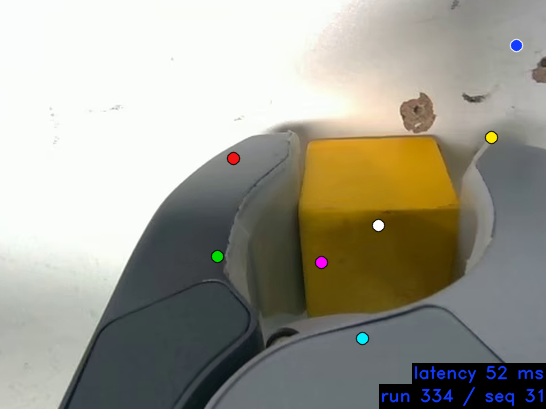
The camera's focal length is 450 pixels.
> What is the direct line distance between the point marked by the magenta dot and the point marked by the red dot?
Approx. 0.037 metres.
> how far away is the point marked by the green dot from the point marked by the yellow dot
Approx. 0.102 metres.
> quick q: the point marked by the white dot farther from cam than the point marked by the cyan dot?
Yep.
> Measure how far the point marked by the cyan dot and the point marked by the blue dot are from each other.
Approx. 0.106 metres.
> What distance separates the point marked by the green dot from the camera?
Approx. 0.082 metres.
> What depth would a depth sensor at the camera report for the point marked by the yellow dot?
Approx. 0.138 metres.
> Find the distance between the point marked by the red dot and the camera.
Approx. 0.111 metres.
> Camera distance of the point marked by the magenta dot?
Approx. 0.121 metres.
